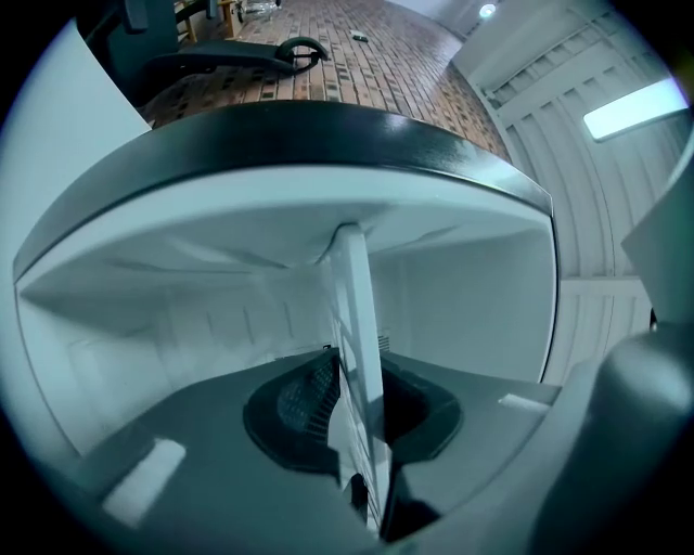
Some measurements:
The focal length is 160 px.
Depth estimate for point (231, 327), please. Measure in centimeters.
17.5 centimeters
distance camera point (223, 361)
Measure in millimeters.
171 millimeters
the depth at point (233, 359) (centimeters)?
17.5 centimeters
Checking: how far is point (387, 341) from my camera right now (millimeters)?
255 millimeters
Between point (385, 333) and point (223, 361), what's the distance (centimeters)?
24.3 centimeters
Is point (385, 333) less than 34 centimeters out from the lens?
Yes
